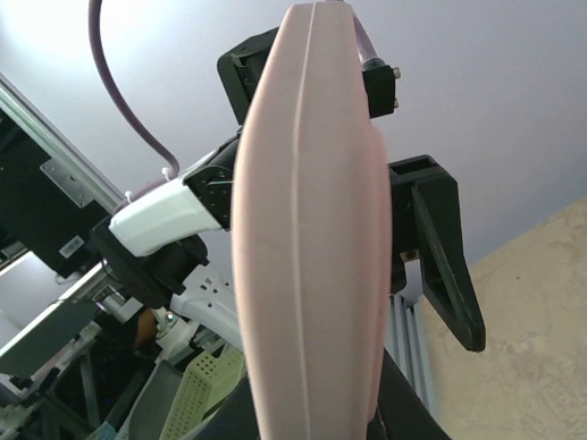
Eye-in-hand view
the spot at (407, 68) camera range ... 67.8 centimeters
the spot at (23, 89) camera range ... 79.3 centimeters
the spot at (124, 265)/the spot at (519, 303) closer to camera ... the spot at (124, 265)
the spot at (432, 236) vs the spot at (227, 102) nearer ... the spot at (432, 236)
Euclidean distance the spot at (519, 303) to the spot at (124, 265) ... 51.0 centimeters
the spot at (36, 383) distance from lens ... 322.4 centimeters
